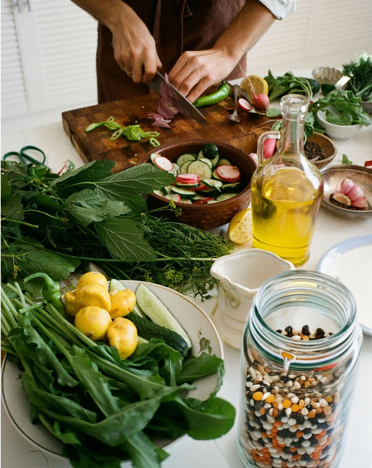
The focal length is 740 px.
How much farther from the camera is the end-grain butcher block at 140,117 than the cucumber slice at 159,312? 539 millimeters.
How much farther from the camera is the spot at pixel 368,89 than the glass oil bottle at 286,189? 500 millimeters.
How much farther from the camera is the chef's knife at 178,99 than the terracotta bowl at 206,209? 309 millimeters.
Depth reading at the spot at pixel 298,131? 1048 millimeters.
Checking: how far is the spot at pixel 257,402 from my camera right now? 878 millimeters.
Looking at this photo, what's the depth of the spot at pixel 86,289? 962 millimeters.
